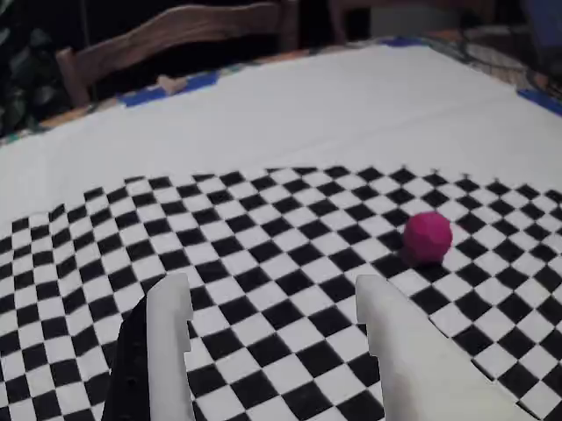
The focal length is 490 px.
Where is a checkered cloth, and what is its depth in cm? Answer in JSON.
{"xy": [272, 245], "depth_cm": 33.6}
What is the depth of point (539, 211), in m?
0.360
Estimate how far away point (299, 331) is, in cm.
26.9
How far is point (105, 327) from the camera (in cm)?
26.5
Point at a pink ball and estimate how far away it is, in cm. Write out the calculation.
Position in the image: (428, 234)
Opposite edges: (427, 212), (427, 262)
Size in pixels = 262 - 212 = 50 px
Real size: about 3.3 cm
Depth = focal length * real size / size in pixels = 490 * 3.3 / 50 = 32.3 cm
